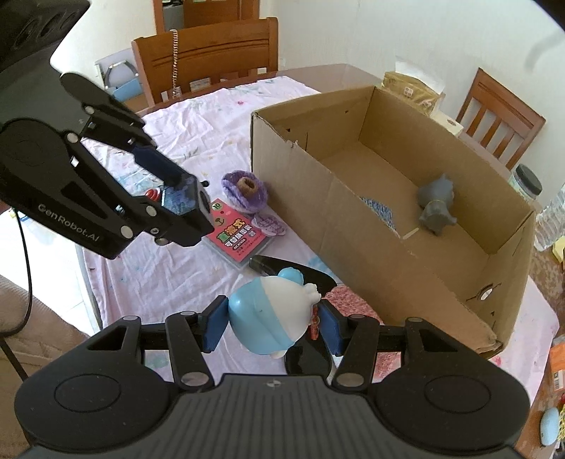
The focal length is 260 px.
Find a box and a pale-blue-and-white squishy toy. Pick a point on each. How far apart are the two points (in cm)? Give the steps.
Box: at (326, 150), depth ≈ 35.3 cm
Pale-blue-and-white squishy toy: at (269, 309), depth ≈ 12.0 cm
Difference in the image plane ≈ 17.9 cm
Depth difference = 35.3 - 12.0 = 23.3 cm
Straight-line distance = √(difference in the image plane² + depth difference²) = √(17.9² + 23.3²) = 29.4 cm
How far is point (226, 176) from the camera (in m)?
0.27
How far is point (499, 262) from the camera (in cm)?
23.3
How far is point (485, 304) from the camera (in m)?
0.20
